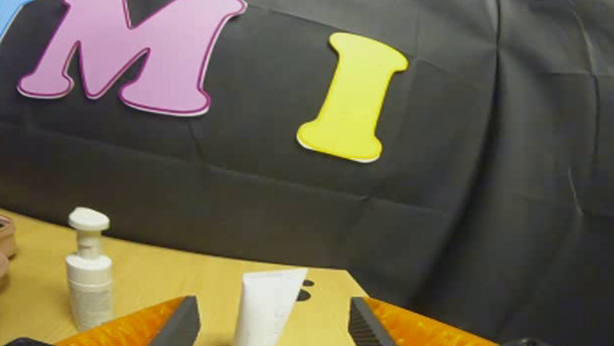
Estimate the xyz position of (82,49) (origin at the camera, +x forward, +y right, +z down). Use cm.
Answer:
(36.8, -38.3, -27.0)

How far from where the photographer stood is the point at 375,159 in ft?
1.875

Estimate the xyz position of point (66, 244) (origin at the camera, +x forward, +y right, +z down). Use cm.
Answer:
(37.6, -41.3, 12.8)

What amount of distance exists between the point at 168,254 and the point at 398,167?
0.482 metres

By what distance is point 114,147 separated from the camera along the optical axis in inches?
17.26

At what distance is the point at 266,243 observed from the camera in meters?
0.560

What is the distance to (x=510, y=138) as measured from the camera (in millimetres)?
597

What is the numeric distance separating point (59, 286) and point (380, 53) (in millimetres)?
686

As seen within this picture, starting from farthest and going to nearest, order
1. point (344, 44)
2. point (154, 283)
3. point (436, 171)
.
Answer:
1. point (436, 171)
2. point (344, 44)
3. point (154, 283)

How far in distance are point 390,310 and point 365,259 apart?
535 millimetres

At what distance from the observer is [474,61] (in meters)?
0.586

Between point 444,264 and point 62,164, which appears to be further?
point 444,264

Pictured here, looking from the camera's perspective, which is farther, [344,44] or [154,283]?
[344,44]

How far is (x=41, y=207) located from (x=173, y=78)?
1.330 ft

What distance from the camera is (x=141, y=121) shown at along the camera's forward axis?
1.445 feet

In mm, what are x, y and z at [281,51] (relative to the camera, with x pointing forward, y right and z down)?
(478, -38, -240)

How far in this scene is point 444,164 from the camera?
62.3cm

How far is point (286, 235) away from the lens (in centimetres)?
56.7

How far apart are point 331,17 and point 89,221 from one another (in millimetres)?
527

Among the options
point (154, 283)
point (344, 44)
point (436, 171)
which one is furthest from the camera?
point (436, 171)

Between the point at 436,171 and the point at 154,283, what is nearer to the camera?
the point at 154,283

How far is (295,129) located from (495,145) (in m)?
0.502

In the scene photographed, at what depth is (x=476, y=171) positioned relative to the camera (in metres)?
0.654
